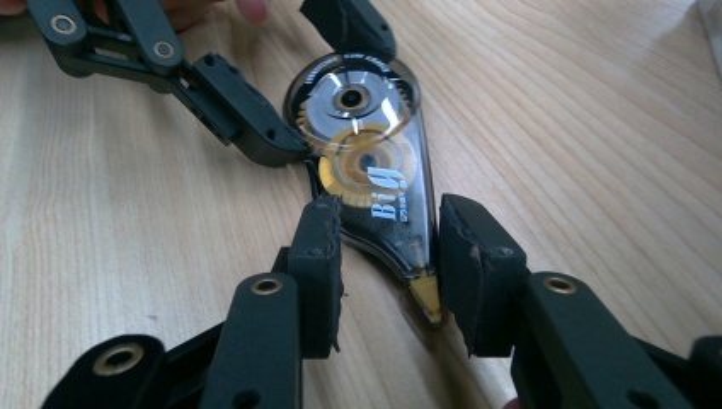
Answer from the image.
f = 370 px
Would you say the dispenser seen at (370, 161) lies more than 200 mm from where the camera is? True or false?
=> false
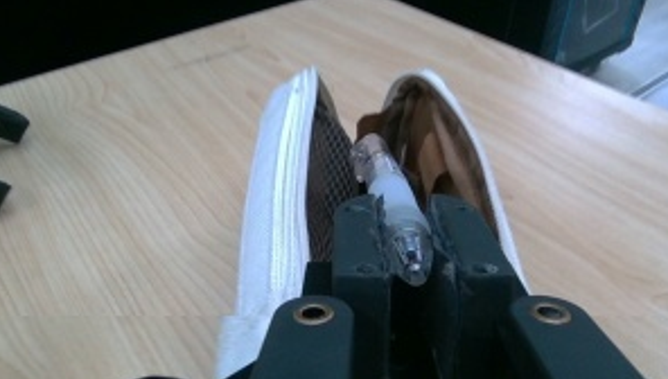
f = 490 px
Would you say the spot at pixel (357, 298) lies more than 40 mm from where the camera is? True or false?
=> true
